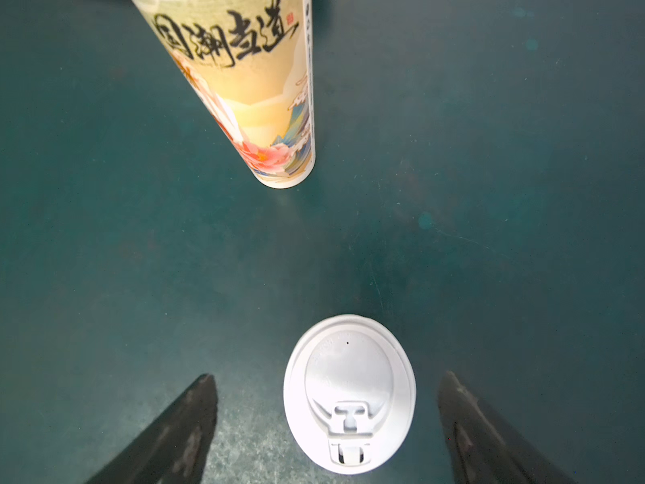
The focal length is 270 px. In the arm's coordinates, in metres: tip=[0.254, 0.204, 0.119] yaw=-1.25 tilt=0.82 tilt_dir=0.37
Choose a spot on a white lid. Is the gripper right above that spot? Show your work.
White lid: at (348, 382)
Spot straight below the gripper: (326, 369)
Gap right in the image ~ 0.016 m
Gap up in the image ~ -0.007 m
Image right, in the arm's axes = (cos(yaw), sin(yaw)) = (cos(-1.25), sin(-1.25)) = (0.315, -0.949)
Image up, in the arm's axes = (-sin(yaw), cos(yaw)) = (0.949, 0.315)
Move = gap right * image right + gap up * image up = 0.016 * (0.315, -0.949) + (-0.007) * (0.949, 0.315) = (-0.002, -0.017) m
Target = tip + move = (0.254, 0.204) + (-0.002, -0.017) = (0.252, 0.187) m
Length of the move = sqrt((-0.002)**2 + (-0.017)**2) = 0.017 m
Lined up (within 0.02 m)? 0.017 < 0.02, so yes
